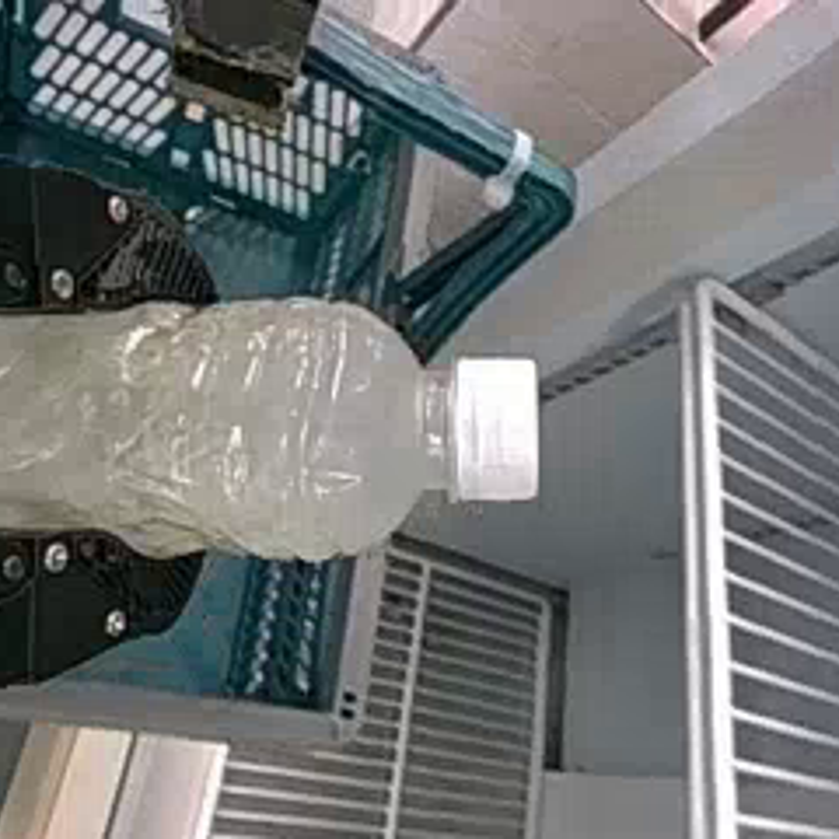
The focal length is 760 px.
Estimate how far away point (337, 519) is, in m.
0.148
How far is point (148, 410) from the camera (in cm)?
14.6
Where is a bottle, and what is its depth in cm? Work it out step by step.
Position in the image: (242, 428)
Opposite edges: (178, 305), (178, 554)
Span in pixels = 554 - 305 = 249 px
Real span ≈ 5.1 cm
Distance = focal length · real span / span in pixels = 760 · 5.1 / 249 = 15.6 cm
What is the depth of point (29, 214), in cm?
13.1
